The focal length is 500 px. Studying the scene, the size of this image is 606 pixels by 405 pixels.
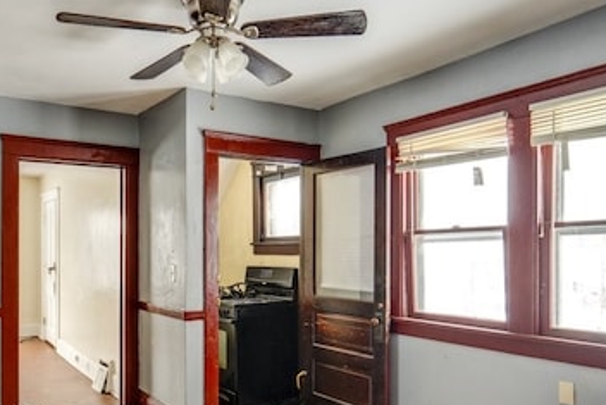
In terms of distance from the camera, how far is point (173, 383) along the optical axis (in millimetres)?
3421

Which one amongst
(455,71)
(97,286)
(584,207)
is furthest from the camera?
(97,286)

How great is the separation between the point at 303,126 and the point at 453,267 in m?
1.64

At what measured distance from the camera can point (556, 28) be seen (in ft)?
9.42

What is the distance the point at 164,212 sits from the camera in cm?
367

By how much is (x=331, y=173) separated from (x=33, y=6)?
2.32 m

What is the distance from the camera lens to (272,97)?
12.7 feet

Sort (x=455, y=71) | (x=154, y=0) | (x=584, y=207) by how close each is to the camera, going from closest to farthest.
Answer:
(x=154, y=0) → (x=584, y=207) → (x=455, y=71)

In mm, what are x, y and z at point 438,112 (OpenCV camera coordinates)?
(814, -539, 3384)

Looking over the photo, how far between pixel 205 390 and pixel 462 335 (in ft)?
5.64

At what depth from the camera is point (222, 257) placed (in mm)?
5457

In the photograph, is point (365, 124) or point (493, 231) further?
point (365, 124)

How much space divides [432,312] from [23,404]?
11.3 ft

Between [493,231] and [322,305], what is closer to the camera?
[493,231]

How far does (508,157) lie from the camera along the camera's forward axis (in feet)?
9.94

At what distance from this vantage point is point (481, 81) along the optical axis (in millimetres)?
3190

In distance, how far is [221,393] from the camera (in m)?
3.98

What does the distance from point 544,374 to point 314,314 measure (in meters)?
1.64

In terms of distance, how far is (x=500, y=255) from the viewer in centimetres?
310

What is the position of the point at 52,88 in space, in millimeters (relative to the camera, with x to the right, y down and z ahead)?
(-1753, -789, 3371)

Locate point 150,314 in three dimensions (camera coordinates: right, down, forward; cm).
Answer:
(-122, 90, 379)

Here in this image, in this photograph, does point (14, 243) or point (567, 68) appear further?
point (14, 243)

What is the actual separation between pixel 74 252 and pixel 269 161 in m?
2.90
